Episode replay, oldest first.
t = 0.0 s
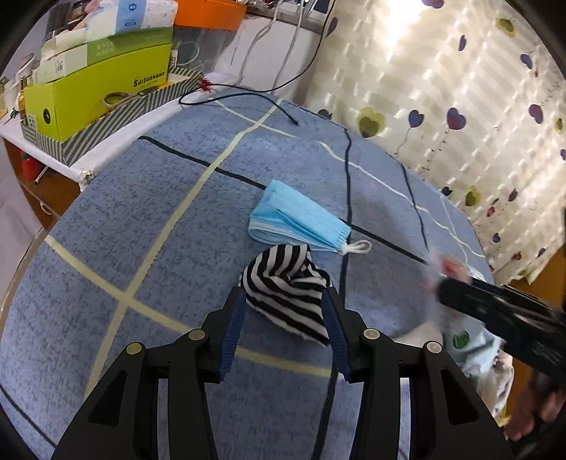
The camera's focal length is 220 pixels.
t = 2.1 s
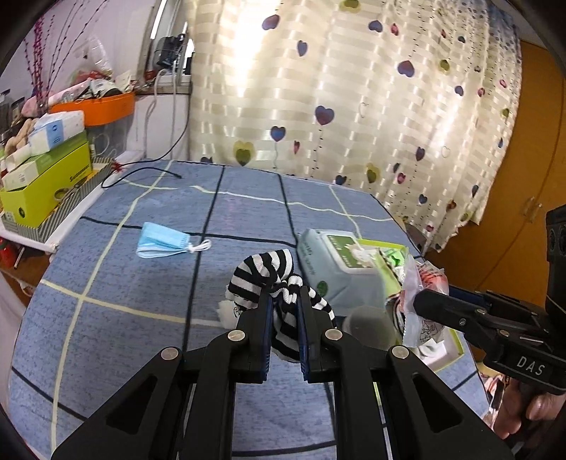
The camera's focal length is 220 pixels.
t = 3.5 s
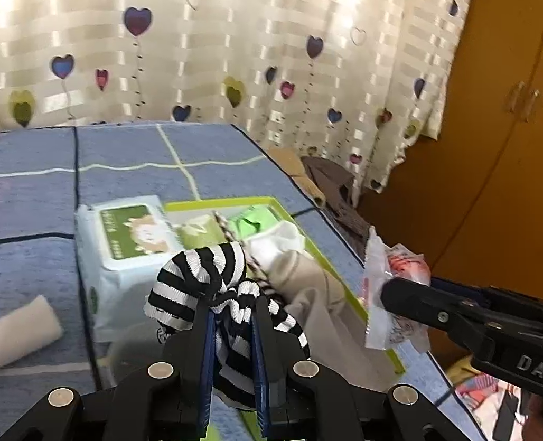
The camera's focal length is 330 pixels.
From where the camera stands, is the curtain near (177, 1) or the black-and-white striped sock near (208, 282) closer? The black-and-white striped sock.
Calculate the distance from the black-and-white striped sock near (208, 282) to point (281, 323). 0.033 m.
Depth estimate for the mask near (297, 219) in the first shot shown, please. 0.181 m.
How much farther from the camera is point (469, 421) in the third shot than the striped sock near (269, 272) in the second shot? 0.136 m.
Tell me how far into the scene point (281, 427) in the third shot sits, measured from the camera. 0.065 m.
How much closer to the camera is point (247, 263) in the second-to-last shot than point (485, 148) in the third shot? 0.673 m.
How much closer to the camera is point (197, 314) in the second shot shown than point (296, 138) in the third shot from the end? 0.076 m.
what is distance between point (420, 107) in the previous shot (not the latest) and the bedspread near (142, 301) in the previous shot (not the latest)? 0.900 m.
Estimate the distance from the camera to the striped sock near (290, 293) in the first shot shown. 0.139 m.
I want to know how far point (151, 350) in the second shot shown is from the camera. 0.189 m.
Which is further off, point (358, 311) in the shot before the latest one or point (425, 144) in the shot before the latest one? Point (425, 144) in the shot before the latest one.
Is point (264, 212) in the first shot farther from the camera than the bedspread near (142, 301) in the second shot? No.
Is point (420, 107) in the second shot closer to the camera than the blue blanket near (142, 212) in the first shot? No.
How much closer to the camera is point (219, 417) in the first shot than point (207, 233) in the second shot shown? 0.257 m.
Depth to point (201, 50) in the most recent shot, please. 0.612 m.
